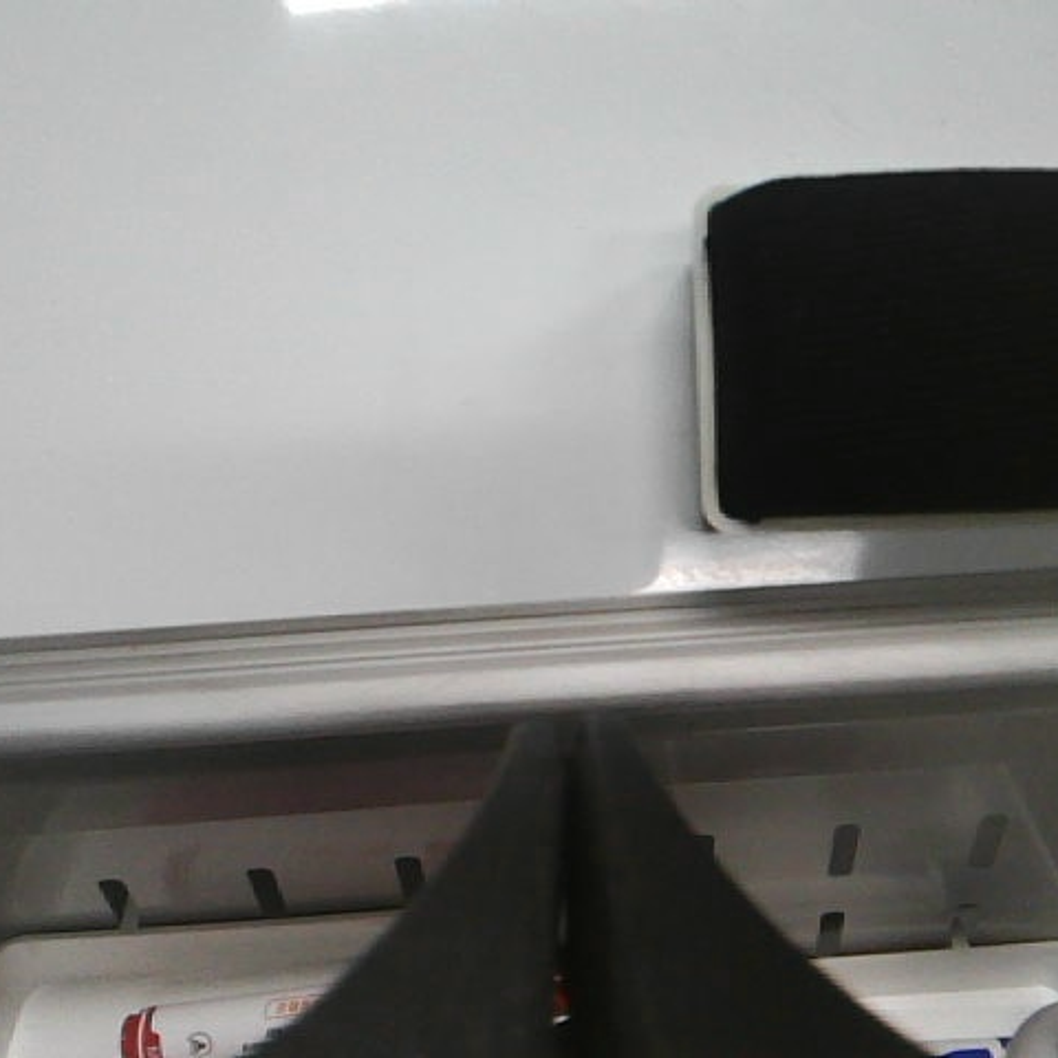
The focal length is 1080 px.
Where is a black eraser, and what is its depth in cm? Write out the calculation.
Pixel: (992, 340)
Edges: (982, 171), (995, 512)
Span in pixels = √((995 - 982)² + (512 - 171)²) = 341 px
Actual span ≈ 5.2 cm
Depth = focal length · actual span / span in pixels = 1080 · 5.2 / 341 = 16.5 cm
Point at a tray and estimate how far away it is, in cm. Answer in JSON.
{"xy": [42, 979], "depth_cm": 29.5}
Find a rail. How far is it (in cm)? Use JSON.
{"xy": [571, 653], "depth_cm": 19.1}
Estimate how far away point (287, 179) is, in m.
0.195
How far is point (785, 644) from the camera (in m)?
0.192
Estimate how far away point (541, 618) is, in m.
0.194
